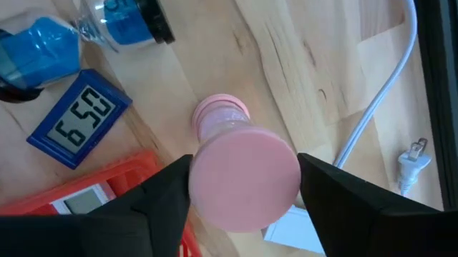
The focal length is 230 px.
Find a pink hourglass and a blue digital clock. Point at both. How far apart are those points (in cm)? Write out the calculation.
Pink hourglass: at (241, 175), depth: about 8.6 cm
Blue digital clock: at (79, 118), depth: about 15.6 cm
Gap across the image: about 10.8 cm
Depth gap = 15.6 - 8.6 = 7.0 cm
Straight-line distance = sqrt(gap across the image^2 + depth gap^2) = sqrt(10.8^2 + 7.0^2) = 12.9 cm
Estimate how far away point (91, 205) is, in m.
0.167
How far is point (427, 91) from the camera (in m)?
0.202
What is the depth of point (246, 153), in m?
0.085
